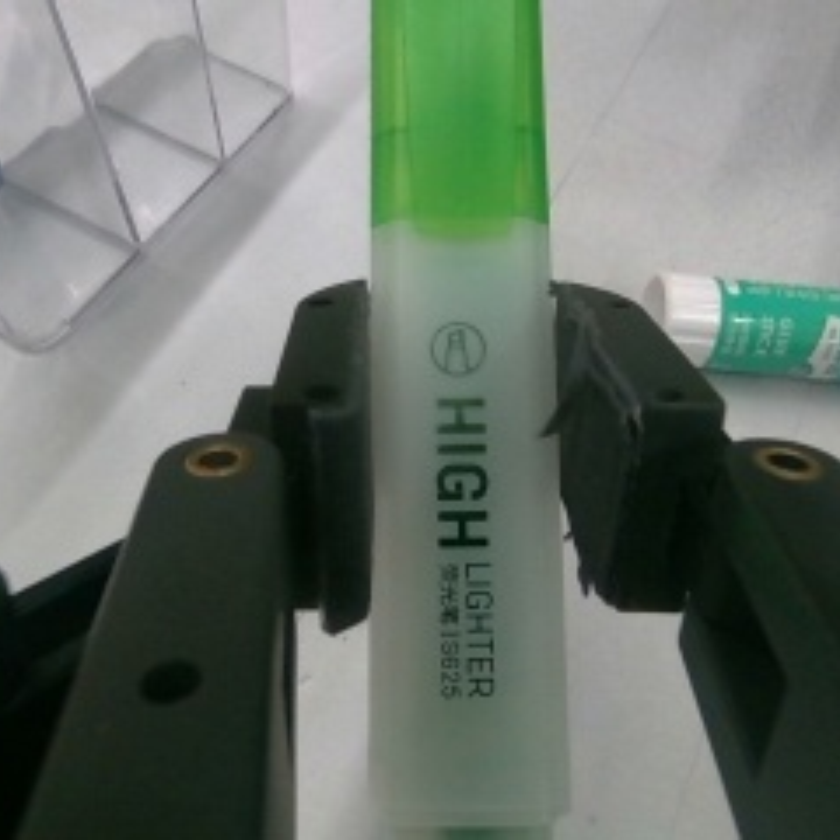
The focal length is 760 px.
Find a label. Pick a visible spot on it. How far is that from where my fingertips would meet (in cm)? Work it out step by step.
Where the fingertips would meet: pixel (443, 387), depth ~ 10.8 cm
Label: pixel (799, 330), depth ~ 19.5 cm
Ahead = object depth - fingertip depth = 19.5 - 10.8 = 8.7 cm
Right of the fingertips ~ 9.6 cm
Down from the fingertips ~ -1.8 cm
Total distance = sqrt(ahead**2 + right**2 + down**2) = sqrt(8.7**2 + 9.6**2 + (-1.8)**2) = 13.1 cm
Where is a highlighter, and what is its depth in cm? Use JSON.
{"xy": [467, 726], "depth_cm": 8.3}
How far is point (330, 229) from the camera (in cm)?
23.1
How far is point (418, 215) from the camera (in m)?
0.088
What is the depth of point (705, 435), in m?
0.076
